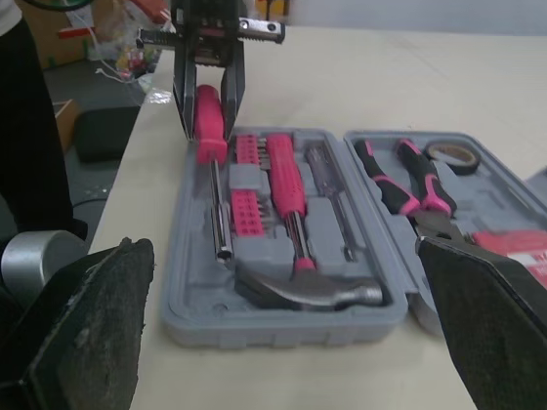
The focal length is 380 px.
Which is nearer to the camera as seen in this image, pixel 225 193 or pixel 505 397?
pixel 505 397

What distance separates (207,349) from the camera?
180 mm

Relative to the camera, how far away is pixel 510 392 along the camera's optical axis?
6.6 cm

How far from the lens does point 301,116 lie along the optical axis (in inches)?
15.65

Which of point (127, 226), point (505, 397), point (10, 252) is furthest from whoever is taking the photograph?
point (10, 252)

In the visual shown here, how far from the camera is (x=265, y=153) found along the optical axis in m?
0.303

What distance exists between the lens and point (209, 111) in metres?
0.265

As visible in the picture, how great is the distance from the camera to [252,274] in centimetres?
19.8

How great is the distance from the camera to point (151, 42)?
27.6 cm

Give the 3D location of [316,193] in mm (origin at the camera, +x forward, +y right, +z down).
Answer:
(271, 30, -8)

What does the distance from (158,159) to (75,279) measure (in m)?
0.255

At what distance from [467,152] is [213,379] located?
27.7 centimetres

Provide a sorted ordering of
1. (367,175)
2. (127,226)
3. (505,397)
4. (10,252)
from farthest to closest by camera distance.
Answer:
1. (10,252)
2. (367,175)
3. (127,226)
4. (505,397)

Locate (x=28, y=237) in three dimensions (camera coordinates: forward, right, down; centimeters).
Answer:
(36.3, -23.9, 3.2)

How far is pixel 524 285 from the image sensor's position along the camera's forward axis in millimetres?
67

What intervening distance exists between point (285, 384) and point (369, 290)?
0.061 m

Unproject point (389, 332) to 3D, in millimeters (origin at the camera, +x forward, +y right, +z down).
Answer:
(181, 54, 60)

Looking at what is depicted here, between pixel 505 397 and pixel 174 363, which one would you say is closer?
pixel 505 397

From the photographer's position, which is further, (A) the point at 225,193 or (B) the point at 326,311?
(A) the point at 225,193

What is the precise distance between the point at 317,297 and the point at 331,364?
32mm

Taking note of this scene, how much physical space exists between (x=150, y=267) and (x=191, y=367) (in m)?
0.091

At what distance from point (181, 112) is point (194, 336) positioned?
0.522ft

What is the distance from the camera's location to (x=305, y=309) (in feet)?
0.599
